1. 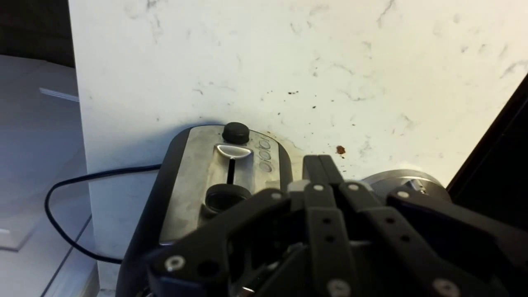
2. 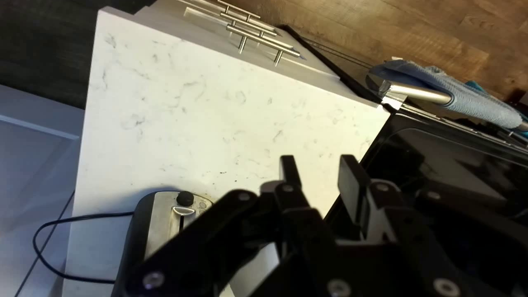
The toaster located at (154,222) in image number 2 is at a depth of 48.1 cm.
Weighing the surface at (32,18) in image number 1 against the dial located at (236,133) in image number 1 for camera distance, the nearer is the dial located at (236,133) in image number 1.
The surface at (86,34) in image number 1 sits 31.1 cm from the camera.
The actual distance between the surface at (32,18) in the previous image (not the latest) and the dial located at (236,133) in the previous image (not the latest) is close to 129.9 cm.
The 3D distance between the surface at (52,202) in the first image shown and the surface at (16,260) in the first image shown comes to 15.4 cm.
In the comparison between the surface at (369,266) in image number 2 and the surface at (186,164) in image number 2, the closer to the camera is the surface at (369,266) in image number 2.
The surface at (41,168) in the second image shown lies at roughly 100.9 cm from the camera.
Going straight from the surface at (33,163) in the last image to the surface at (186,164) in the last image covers 80.2 cm.
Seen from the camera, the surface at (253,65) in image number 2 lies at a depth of 47.2 cm.
